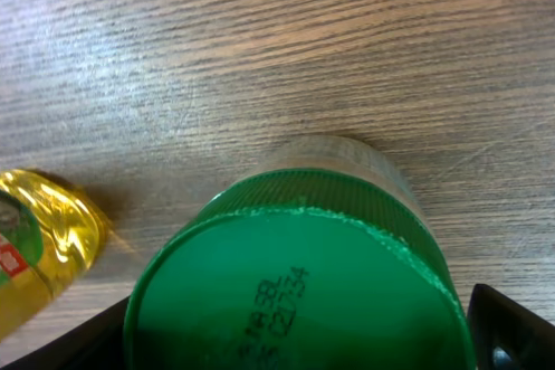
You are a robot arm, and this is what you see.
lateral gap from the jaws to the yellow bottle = 11 centimetres to the left.
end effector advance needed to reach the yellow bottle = 4 centimetres.
